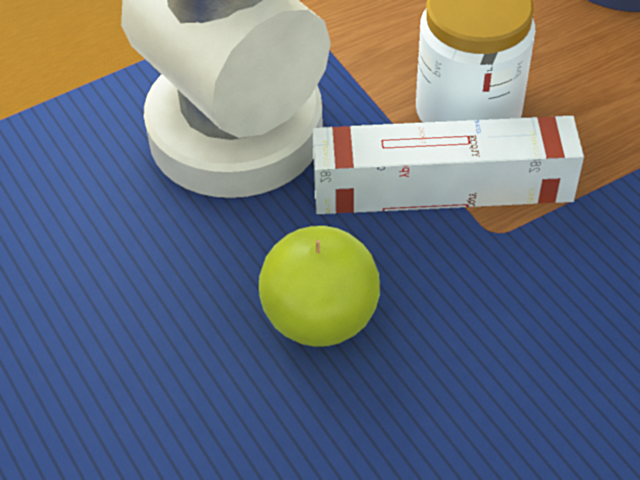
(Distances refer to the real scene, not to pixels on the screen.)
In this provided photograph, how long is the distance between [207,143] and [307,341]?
0.177m

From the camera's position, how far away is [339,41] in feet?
3.040

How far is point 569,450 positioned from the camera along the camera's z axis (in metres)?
0.695

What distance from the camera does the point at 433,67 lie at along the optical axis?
808 millimetres

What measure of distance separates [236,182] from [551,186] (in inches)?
8.62

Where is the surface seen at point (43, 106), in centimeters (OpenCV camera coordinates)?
(-21.2, -10.2, 88.8)

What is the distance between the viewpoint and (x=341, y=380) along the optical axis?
2.393ft

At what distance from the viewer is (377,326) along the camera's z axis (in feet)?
2.475

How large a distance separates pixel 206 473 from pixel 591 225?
31.7 centimetres

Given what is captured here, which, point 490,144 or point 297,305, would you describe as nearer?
point 297,305

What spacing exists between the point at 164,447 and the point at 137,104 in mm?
299

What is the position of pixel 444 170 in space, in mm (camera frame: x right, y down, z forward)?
(84, -47, 784)

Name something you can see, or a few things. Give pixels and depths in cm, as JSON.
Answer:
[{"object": "jar", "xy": [474, 59], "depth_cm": 78.5}]

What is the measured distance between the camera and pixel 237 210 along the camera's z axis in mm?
819

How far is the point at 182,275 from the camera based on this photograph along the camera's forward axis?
0.784 m

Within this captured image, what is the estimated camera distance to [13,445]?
0.705 metres

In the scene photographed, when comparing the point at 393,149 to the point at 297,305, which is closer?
the point at 297,305

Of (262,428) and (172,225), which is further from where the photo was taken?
(172,225)
